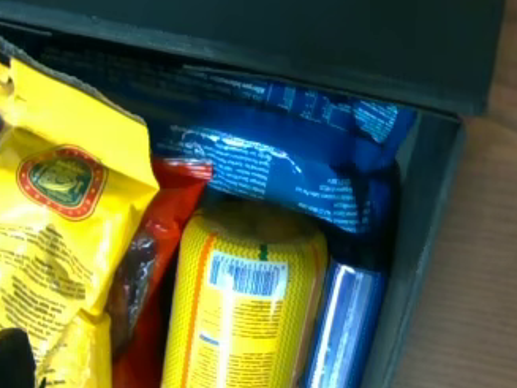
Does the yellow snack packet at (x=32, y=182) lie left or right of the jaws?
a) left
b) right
a
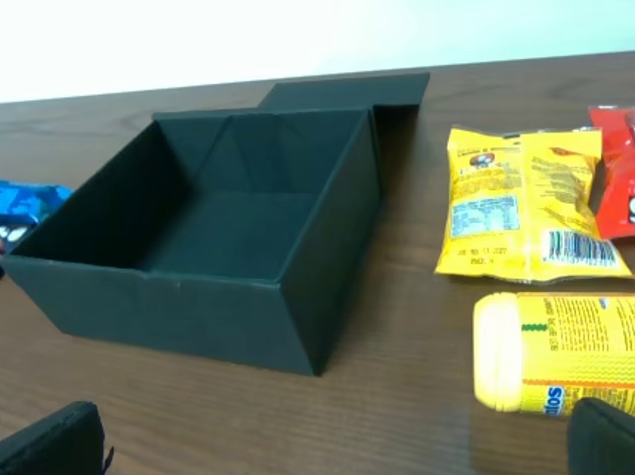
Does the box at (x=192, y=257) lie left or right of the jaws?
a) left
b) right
a
